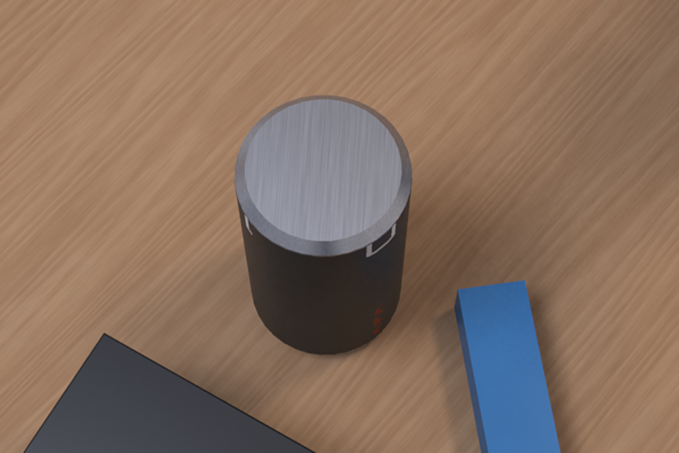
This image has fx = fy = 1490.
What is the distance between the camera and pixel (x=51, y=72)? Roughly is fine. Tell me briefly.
From the lens, pixel (x=51, y=72) is about 71 cm away.
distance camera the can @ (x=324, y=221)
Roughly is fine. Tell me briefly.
Relative to the camera, the can @ (x=324, y=221) sits at a depth of 54 cm.
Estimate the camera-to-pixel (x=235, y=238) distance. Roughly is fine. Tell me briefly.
From the viewpoint of this photo, pixel (x=235, y=238) is 67 cm away.
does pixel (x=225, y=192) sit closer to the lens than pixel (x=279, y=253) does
nope
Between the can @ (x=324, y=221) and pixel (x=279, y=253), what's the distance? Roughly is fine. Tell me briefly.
The vector from the can @ (x=324, y=221) to pixel (x=279, y=253) has a length of 2 cm.
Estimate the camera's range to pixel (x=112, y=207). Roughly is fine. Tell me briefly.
Pixel (x=112, y=207) is at a depth of 68 cm.
